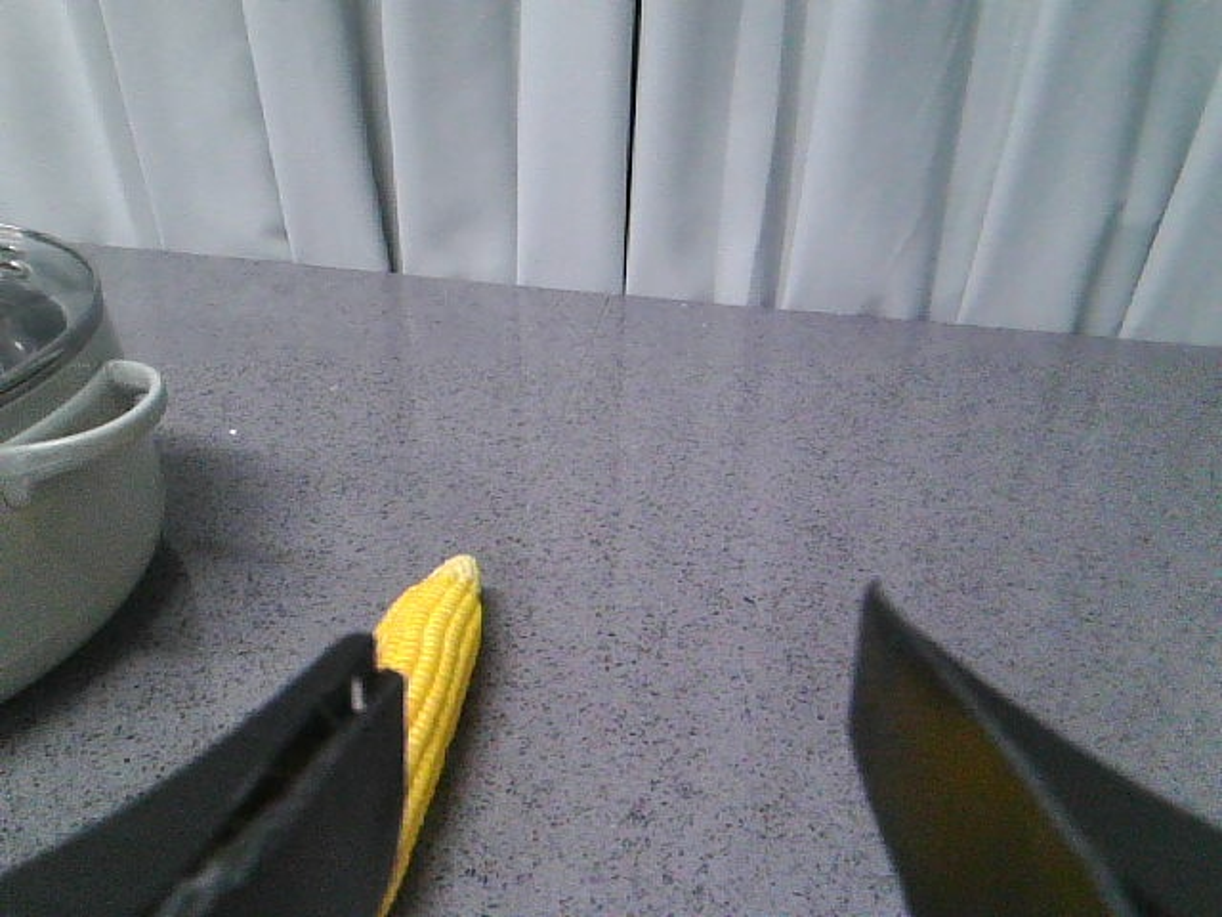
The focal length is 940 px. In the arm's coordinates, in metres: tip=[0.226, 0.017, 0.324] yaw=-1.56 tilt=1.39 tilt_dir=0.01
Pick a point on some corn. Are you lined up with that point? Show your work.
Corn: pixel (426, 639)
Where the gripper would land if lowered vertically: below the image
Offset right in the image ~ -0.075 m
Offset up in the image ~ 0.194 m
Image right, in the arm's axes = (cos(yaw), sin(yaw)) = (cos(-1.56), sin(-1.56)) = (0.011, -1.000)
Image up, in the arm's axes = (-sin(yaw), cos(yaw)) = (1.000, 0.011)
Move = offset right * image right + offset up * image up = -0.075 * (0.011, -1.000) + 0.194 * (1.000, 0.011) = (0.193, 0.077) m
New position = tip + move = (0.226, 0.017) + (0.193, 0.077) = (0.419, 0.094) m
Length of the move = sqrt(0.193**2 + 0.077**2) = 0.208 m
Lined up (within 0.02 m)? 0.208 >= 0.02, so no
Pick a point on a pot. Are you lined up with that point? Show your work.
Pot: pixel (83, 491)
Where the gripper would land if lowered vertically: below the image
Offset right in the image ~ -0.212 m
Offset up in the image ~ 0.227 m
Image right, in the arm's axes = (cos(yaw), sin(yaw)) = (cos(-1.56), sin(-1.56)) = (0.011, -1.000)
Image up, in the arm's axes = (-sin(yaw), cos(yaw)) = (1.000, 0.011)
Move = offset right * image right + offset up * image up = -0.212 * (0.011, -1.000) + 0.227 * (1.000, 0.011) = (0.225, 0.214) m
New position = tip + move = (0.226, 0.017) + (0.225, 0.214) = (0.451, 0.231) m
Length of the move = sqrt(0.225**2 + 0.214**2) = 0.311 m
Lined up (within 0.02 m)? 0.311 >= 0.02, so no
